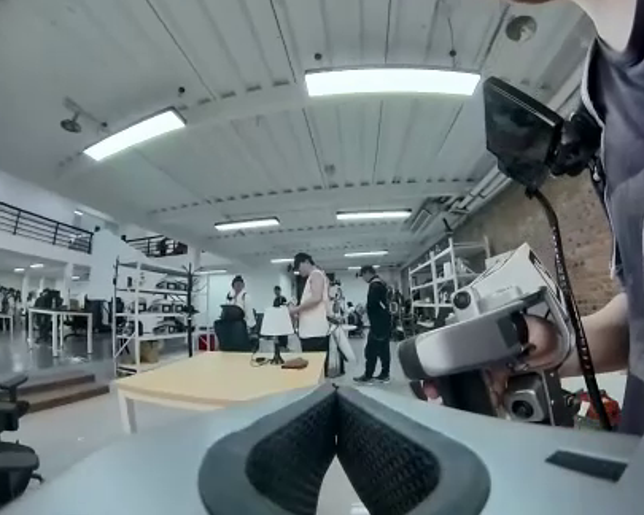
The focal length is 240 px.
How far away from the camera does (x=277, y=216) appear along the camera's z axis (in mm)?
3939

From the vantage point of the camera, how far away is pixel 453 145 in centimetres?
251.4

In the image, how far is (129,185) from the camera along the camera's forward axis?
2.98 metres

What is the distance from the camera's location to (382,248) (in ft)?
16.30

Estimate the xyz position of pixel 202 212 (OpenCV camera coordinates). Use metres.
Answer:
(-2.074, -0.800, 3.936)

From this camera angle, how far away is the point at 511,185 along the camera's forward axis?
8.432 ft

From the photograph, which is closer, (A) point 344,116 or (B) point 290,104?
(B) point 290,104

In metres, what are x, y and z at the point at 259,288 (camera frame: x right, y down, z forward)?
(-1.402, 0.693, 5.297)

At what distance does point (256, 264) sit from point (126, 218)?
281.5cm

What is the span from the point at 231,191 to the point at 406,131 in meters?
2.64

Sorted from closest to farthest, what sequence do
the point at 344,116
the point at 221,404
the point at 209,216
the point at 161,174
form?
1. the point at 221,404
2. the point at 344,116
3. the point at 161,174
4. the point at 209,216

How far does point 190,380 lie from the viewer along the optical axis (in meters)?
1.06

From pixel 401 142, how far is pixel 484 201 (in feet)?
5.28

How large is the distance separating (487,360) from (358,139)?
277.4 centimetres

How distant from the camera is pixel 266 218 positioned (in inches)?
154.26

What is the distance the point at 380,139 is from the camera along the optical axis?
2498 mm

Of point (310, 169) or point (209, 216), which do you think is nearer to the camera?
point (310, 169)

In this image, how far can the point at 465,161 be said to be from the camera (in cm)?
282.7

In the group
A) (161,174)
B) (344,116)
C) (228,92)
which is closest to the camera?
(228,92)

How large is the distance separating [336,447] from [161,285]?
4.93 metres

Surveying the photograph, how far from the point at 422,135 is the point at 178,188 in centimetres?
341.0

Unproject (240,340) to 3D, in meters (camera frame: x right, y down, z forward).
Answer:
(-0.811, 0.825, 2.245)
